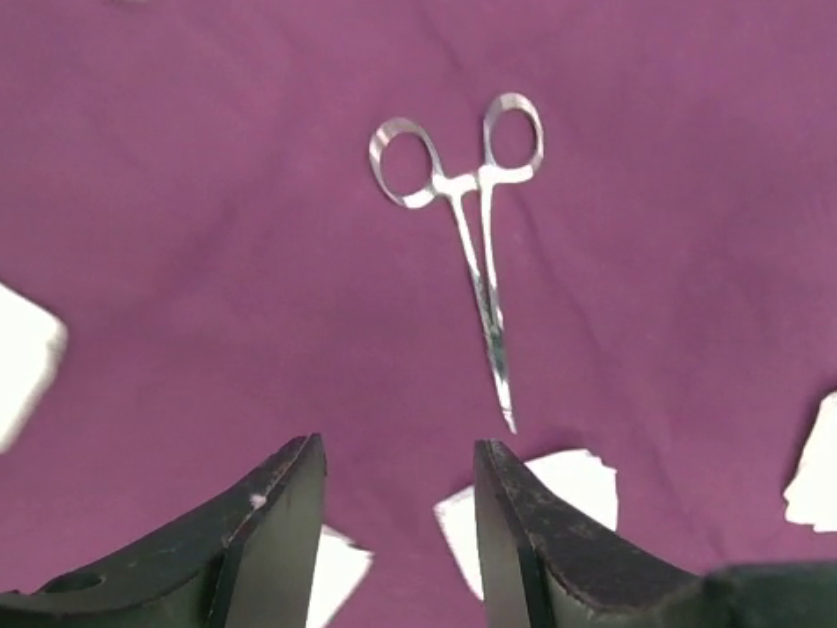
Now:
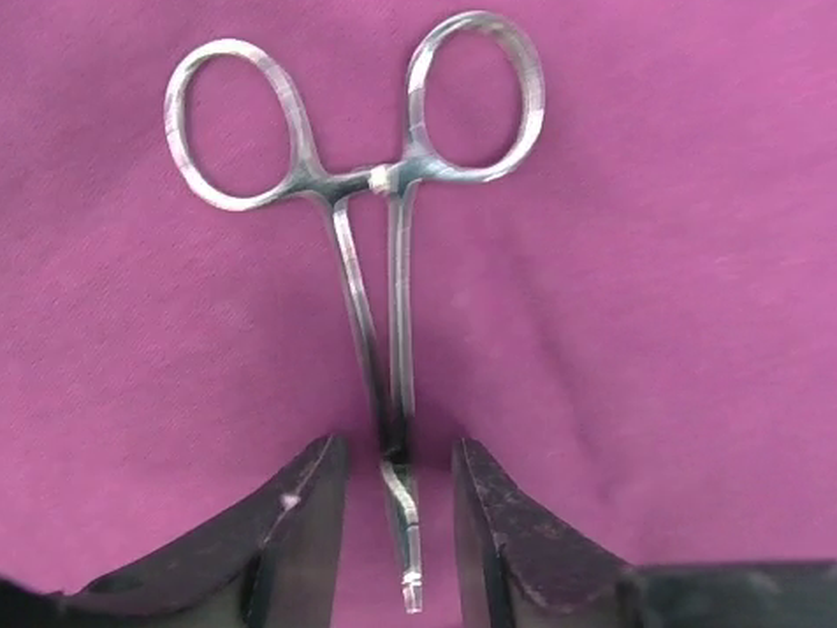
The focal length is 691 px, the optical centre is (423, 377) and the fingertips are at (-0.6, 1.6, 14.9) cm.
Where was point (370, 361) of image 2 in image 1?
[480, 293]
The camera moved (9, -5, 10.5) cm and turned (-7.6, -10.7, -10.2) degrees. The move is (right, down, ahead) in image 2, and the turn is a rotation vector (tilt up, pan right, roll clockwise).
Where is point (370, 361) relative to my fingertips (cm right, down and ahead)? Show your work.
Match in image 1: (480, 293)
Lens distortion: small
Without the rotation = (480, 293) rotated by (7.6, 10.7, 10.2) degrees = (640, 218)
Shift in x = 640 - 370 = 270 px
Pixels from centre = 640 - 423 = 217 px
Depth = (focal length * move right - pixels from centre * move ahead) / shift = (691 * 9 - 217 * 10.5) / 270 = (6219 - 2278.5) / 270 = 3940.5 / 270 = 14.6 cm
Right of the camera = (x - centre x) * depth / focal length = (370 - 423) * 14.6 / 691 = -1.1 cm
Down from the camera = (y - centre y) * depth / focal length = (361 - 377) * 14.6 / 691 = -0.3 cm
From the fingertips = (right, down, depth) - fingertips = (-1.1, -0.3, 14.6) - (-0.6, 1.6, 14.9) = (-0.5, -1.9, -0.3) cm
Between the fingers? maybe
